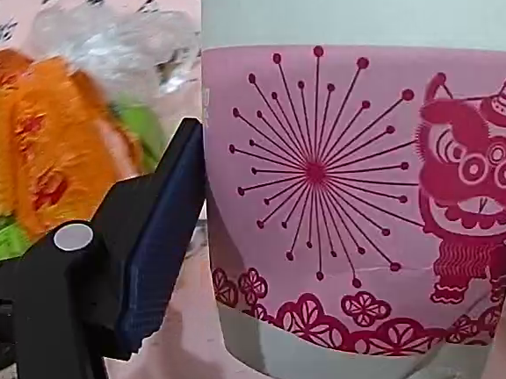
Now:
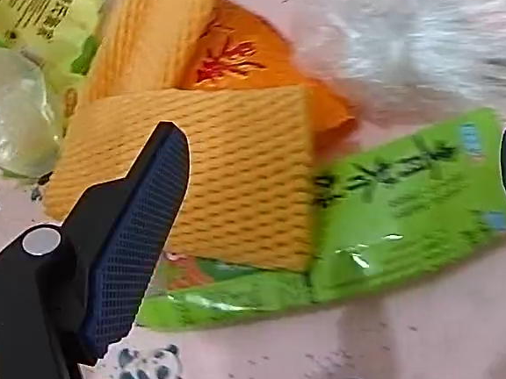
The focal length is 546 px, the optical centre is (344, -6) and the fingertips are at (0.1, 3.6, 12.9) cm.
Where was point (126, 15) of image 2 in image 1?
out of view
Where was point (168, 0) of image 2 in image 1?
out of view
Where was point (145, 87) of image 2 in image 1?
out of view
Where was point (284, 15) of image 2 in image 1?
[40, 53]
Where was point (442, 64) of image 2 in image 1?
[108, 72]
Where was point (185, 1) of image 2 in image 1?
out of view
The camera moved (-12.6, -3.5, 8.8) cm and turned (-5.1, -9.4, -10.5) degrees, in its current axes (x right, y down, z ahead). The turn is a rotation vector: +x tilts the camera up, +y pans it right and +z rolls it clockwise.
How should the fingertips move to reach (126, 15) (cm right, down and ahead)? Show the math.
Same point in image 1: out of view, so can't triangulate
Depth by eye ≈ 26.4 cm
Right of the camera ≈ -11.2 cm
Down from the camera ≈ 1.1 cm
From the fingertips = (right, down, depth) - fingertips = (-11.2, 1.1, 26.4) - (0.1, 3.6, 12.9) = (-11.3, -2.5, 13.5) cm
Is that point where the fingertips would close? no
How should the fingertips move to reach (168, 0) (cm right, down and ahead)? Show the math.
Same point in image 1: out of view, so can't triangulate
Depth by eye ≈ 25.6 cm
Right of the camera ≈ -8.6 cm
Down from the camera ≈ 0.3 cm
From the fingertips = (right, down, depth) - fingertips = (-8.6, 0.3, 25.6) - (0.1, 3.6, 12.9) = (-8.7, -3.3, 12.7) cm
Is that point where the fingertips would close? no
